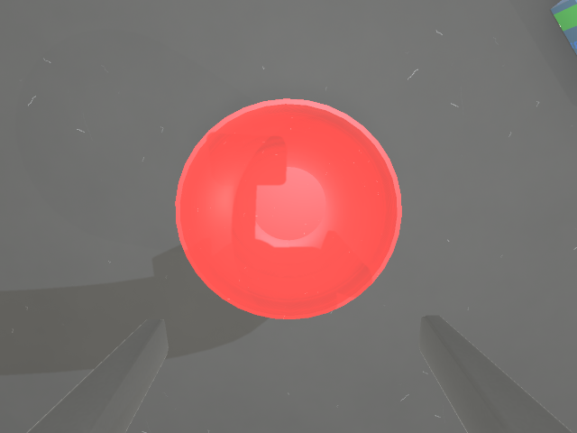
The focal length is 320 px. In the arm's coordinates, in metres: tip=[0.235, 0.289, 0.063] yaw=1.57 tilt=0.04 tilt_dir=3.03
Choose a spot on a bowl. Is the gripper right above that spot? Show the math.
Bowl: at (288, 208)
Spot straight below the gripper: (290, 216)
Offset right in the image ≈ -0.001 m
Offset up in the image ≈ 0.006 m
Image right, in the arm's axes = (cos(yaw), sin(yaw)) = (cos(1.57), sin(1.57)) = (0.001, 1.000)
Image up, in the arm's axes = (-sin(yaw), cos(yaw)) = (-1.000, 0.001)
Move = offset right × image right + offset up × image up = -0.001 × (0.001, 1.000) + 0.006 × (-1.000, 0.001) = (-0.006, -0.001) m
Goal = tip + move = (0.235, 0.289) + (-0.006, -0.001) = (0.229, 0.288) m
Distance to move = √((-0.006)² + (-0.001)²) = 0.006 m
Lined up (within 0.02 m)? 0.006 < 0.02, so yes
